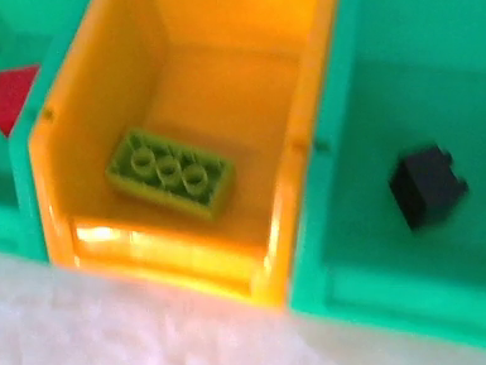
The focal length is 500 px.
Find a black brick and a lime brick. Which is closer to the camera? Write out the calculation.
Black brick: pixel (427, 186), depth ~ 23.5 cm
Lime brick: pixel (171, 173), depth ~ 27.2 cm
Depths: 23.5 < 27.2
Answer: black brick
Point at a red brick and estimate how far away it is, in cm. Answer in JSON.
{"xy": [14, 97], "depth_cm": 29.0}
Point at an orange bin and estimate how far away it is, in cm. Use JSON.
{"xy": [213, 11], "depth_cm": 29.2}
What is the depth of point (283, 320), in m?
0.256
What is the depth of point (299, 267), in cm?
21.1
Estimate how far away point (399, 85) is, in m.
0.291
